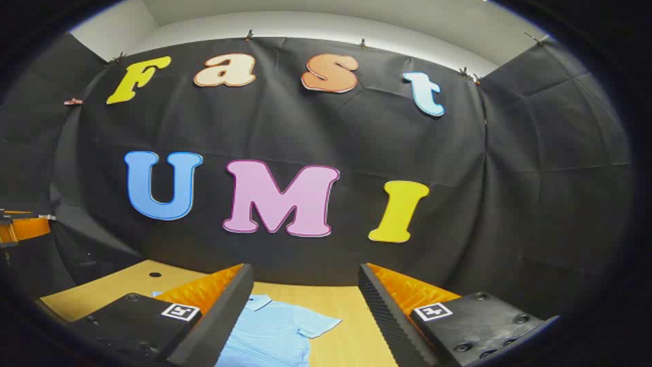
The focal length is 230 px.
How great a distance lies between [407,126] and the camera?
78.0 centimetres

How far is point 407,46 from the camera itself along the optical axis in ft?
3.205

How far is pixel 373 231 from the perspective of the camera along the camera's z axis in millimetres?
792

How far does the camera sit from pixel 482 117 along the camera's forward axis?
0.837m

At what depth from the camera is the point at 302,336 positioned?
1.710 ft

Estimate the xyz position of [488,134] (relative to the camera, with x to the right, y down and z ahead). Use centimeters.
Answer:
(79.8, -26.2, 82.8)

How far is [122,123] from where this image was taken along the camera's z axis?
0.513m

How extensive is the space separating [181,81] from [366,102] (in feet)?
2.397

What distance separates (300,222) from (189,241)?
1.429 ft

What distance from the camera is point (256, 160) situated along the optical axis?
2.361 feet

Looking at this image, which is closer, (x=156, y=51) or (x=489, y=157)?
(x=156, y=51)

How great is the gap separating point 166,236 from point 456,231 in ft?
3.921

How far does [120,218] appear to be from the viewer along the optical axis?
0.530m

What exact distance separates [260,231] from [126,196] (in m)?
0.534

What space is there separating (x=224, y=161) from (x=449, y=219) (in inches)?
37.36

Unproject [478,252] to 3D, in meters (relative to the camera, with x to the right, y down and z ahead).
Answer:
(0.735, 0.370, 0.816)

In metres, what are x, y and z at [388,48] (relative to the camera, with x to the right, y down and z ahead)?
(0.359, -0.824, 0.948)

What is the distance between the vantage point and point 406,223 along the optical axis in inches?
31.86

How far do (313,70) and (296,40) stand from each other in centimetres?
18.5
